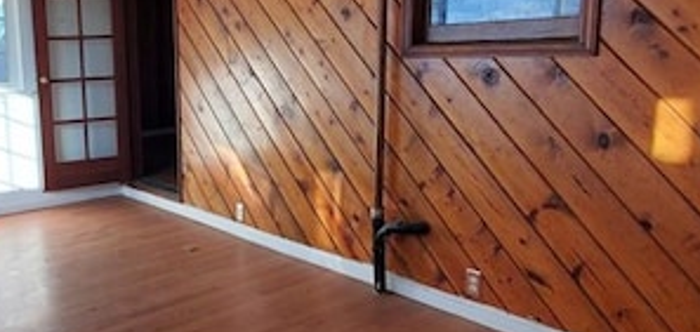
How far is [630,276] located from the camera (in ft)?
8.60

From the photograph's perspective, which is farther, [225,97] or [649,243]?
[225,97]

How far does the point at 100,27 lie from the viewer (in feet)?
15.1

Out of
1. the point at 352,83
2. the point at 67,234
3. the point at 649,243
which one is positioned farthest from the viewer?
the point at 67,234

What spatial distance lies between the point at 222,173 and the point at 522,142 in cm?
205

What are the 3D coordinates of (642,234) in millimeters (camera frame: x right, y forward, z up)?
(996, 2569, -232)

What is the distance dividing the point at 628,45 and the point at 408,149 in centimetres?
101

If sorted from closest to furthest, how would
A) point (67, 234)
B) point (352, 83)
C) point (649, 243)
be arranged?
point (649, 243)
point (352, 83)
point (67, 234)

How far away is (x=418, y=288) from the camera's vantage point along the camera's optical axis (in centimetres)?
319

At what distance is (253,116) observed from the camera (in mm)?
3803

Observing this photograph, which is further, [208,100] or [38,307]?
[208,100]

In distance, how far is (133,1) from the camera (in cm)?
467

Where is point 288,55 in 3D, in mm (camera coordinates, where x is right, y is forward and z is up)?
(-372, 3511, 643)

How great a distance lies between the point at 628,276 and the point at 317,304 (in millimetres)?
1266

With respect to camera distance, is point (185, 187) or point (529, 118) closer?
point (529, 118)

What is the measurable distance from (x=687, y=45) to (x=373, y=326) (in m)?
1.59

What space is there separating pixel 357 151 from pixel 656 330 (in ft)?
4.64

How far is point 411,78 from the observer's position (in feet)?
9.88

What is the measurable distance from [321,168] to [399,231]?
1.99 feet

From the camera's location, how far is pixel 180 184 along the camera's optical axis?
444 cm

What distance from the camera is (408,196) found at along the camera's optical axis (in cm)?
315

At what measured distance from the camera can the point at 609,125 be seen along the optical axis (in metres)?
2.55

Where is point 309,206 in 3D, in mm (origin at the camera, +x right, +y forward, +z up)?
(-260, 3590, -227)
